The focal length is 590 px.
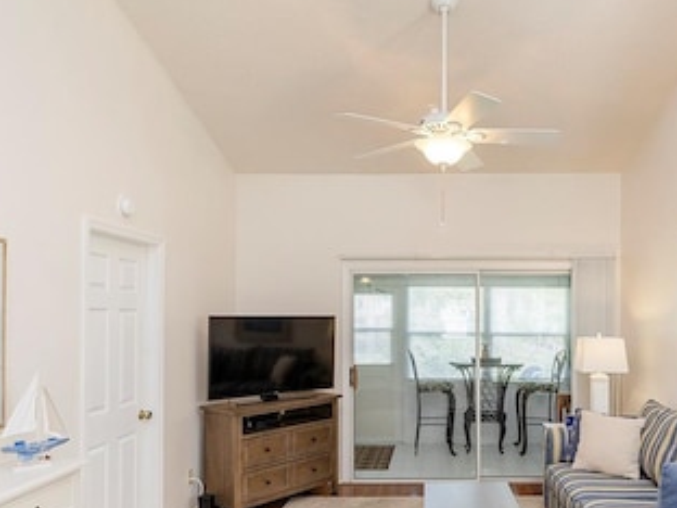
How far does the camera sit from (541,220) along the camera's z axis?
213 inches

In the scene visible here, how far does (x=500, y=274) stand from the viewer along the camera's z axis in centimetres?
547

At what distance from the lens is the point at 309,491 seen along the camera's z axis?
17.0ft

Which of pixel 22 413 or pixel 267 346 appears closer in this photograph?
pixel 22 413

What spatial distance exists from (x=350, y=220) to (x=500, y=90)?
1995mm

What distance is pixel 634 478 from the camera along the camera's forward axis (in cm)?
352

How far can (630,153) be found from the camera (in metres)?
4.97

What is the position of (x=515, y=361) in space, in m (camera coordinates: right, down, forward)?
(1.72, 1.04, 5.39)

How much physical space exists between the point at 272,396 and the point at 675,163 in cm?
367

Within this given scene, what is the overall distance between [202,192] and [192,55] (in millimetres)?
1148

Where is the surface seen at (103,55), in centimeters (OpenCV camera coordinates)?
(-128, -109, 375)

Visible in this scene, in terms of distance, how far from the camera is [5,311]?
114 inches

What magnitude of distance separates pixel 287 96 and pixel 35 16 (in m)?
1.79

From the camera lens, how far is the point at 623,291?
16.9ft

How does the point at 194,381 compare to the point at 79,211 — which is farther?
the point at 194,381

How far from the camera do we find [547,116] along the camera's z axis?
453 cm

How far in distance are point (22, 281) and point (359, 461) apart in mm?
3577

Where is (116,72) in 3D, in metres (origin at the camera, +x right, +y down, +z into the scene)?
(-1.26, -1.03, 3.88)

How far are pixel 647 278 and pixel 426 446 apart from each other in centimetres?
259

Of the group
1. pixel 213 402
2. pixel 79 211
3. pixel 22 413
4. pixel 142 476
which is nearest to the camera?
pixel 22 413

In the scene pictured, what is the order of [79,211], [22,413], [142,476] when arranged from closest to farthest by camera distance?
[22,413], [79,211], [142,476]

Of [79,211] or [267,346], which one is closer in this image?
[79,211]

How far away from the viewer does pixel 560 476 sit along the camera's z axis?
369 centimetres
